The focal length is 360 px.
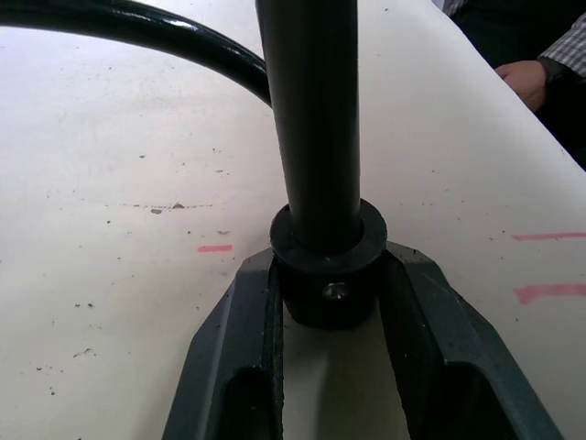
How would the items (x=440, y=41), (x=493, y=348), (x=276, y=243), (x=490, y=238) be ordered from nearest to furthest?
(x=493, y=348)
(x=276, y=243)
(x=490, y=238)
(x=440, y=41)

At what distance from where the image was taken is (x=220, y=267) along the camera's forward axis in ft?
0.357

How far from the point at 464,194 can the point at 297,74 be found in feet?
0.299

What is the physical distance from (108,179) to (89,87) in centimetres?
8.3

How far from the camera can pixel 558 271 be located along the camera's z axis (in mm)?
104

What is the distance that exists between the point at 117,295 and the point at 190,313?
23 millimetres

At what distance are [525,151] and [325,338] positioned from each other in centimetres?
11.6

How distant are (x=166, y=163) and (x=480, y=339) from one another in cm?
12.4

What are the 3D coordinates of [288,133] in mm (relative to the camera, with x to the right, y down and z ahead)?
(-1, -16, 67)

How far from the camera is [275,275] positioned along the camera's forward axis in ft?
0.262

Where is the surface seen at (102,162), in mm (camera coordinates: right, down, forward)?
(-78, -23, 146)

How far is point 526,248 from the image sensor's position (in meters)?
0.110

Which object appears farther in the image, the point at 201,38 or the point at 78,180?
the point at 78,180

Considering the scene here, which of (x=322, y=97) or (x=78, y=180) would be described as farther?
(x=78, y=180)

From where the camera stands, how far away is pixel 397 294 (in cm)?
7.4

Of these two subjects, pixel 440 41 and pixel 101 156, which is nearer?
pixel 101 156

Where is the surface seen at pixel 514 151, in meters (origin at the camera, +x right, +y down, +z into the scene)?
(0.090, -0.028, 0.145)

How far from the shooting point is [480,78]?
0.189 m

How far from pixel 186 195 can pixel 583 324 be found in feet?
0.414

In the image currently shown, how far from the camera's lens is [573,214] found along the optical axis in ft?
0.389

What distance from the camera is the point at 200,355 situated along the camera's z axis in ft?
0.205

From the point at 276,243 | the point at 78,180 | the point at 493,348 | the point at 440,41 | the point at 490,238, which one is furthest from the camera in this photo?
the point at 440,41

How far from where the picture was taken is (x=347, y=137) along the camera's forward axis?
0.219 feet
